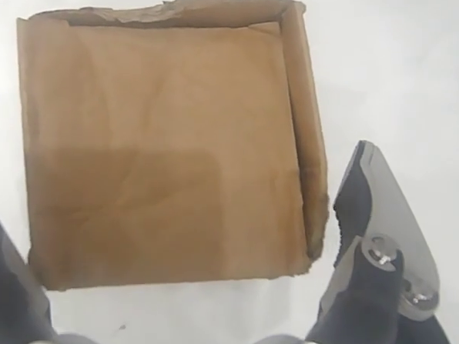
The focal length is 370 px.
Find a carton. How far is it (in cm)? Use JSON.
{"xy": [162, 139], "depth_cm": 10.8}
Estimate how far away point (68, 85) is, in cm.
10.9
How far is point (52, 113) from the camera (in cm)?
10.7
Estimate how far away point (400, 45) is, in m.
0.19
